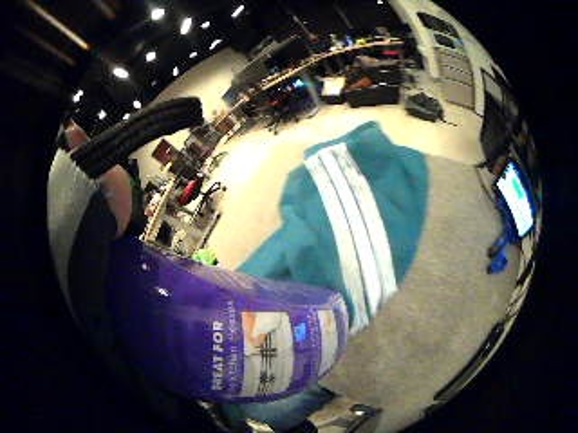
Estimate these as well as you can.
Input: Tell me the distance between the surface at (x=327, y=217) and the surface at (x=295, y=246).
Options: 4.5 in | 2.5 in
Output: 2.5 in
Input: Tell me the distance between the surface at (x=367, y=107) and the surface at (x=382, y=305).
Options: 93.7 in | 66.1 in
Output: 66.1 in
Input: Tell me the distance between the surface at (x=351, y=94) and the surface at (x=333, y=244).
Options: 30.4 in | 62.9 in | 7.1 in | 14.7 in
Output: 62.9 in
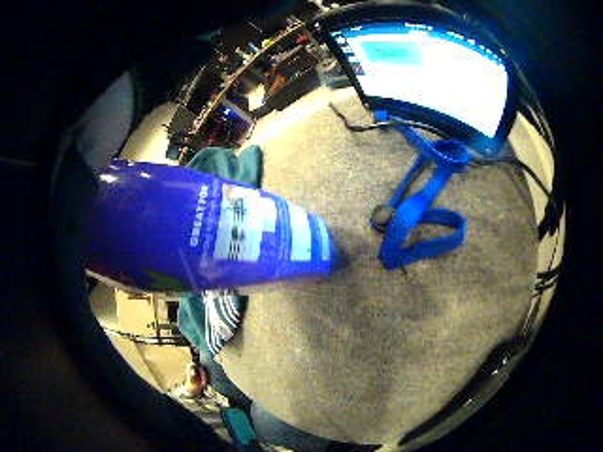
Input: Tell me the distance between the surface at (x=432, y=262) and the surface at (x=291, y=155).
Options: 4.0 in | 1.4 in | 2.4 in | 6.8 in
Output: 6.8 in
Input: Tell me the distance between the surface at (x=343, y=300) and the surface at (x=394, y=236).
Options: 1.6 in | 1.0 in | 2.4 in
Output: 2.4 in
Input: Tell me the distance between the surface at (x=315, y=125) and the surface at (x=251, y=315).
Options: 9.6 in | 6.6 in
Output: 9.6 in
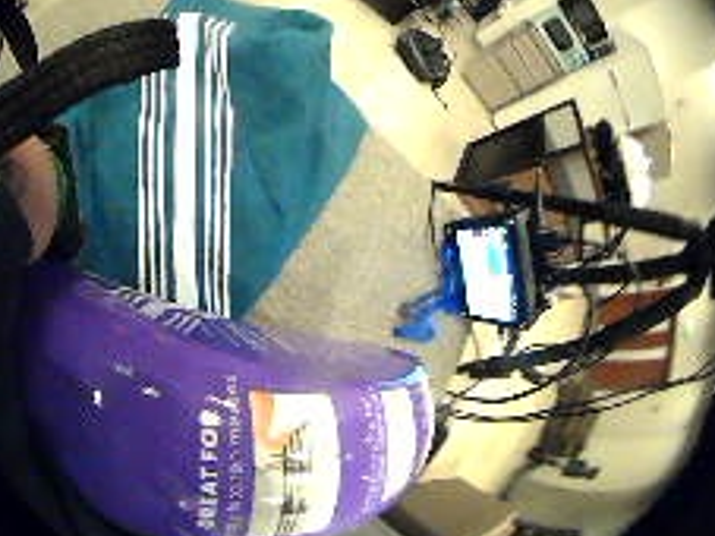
Input: Tell me the distance between the surface at (x=152, y=140) and the surface at (x=445, y=307).
Options: 25.8 in | 13.0 in
Output: 13.0 in
Input: Tell me the distance between the surface at (x=388, y=291) and the surface at (x=140, y=247).
Options: 8.9 in | 14.2 in | 5.6 in
Output: 8.9 in
Input: Tell me the distance between the surface at (x=303, y=222) and the surface at (x=499, y=253).
Options: 11.9 in | 8.2 in
Output: 8.2 in
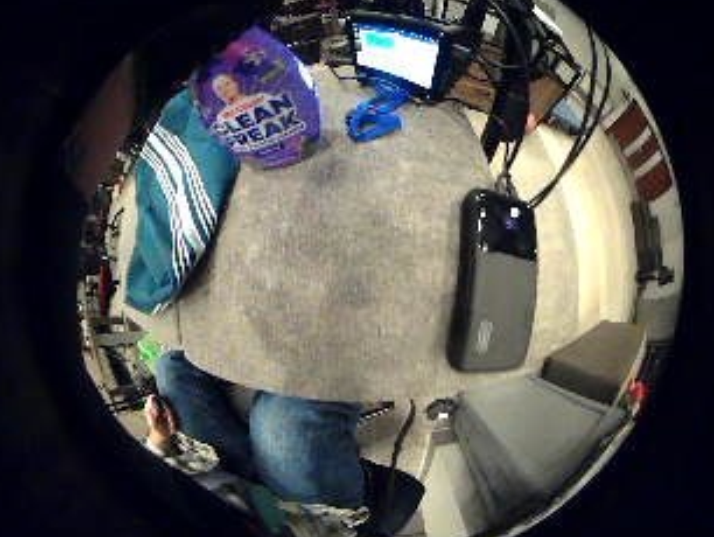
Input: Tell me the distance between the surface at (x=262, y=351) and the surface at (x=271, y=381).
Options: 1.9 in | 1.3 in
Output: 1.3 in
Input: Tell me the distance between the surface at (x=439, y=264) and the surface at (x=362, y=262).
Options: 0.6 in | 2.6 in | 1.2 in
Output: 2.6 in
Input: Tell me the distance between the surface at (x=388, y=236) and the surface at (x=276, y=363).
Options: 6.1 in | 11.6 in
Output: 6.1 in
